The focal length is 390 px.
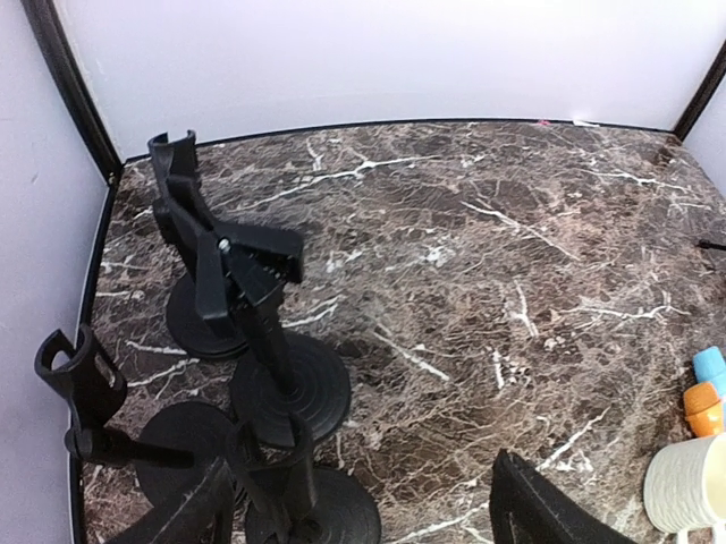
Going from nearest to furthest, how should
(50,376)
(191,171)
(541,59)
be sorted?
1. (50,376)
2. (191,171)
3. (541,59)

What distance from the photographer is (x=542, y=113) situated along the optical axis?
2.012ft

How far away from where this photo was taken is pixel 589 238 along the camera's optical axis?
1.488ft

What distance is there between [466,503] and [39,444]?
16.47 inches

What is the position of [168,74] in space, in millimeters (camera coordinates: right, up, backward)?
(-251, 270, -440)

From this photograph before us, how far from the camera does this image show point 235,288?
0.486 ft

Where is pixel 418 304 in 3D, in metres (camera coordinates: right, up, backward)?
(0.066, -0.031, -0.394)

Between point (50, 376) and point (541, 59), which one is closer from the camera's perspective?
point (50, 376)

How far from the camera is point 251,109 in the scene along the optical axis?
0.521 metres

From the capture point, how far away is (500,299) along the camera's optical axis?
400mm

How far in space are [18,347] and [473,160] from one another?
0.604 metres

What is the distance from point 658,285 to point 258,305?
0.527m

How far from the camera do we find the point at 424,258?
42.4cm

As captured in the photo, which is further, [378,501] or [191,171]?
[378,501]

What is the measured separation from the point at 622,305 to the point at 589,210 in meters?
0.153

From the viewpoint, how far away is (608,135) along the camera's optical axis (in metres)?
0.595

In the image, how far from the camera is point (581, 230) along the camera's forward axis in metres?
0.460
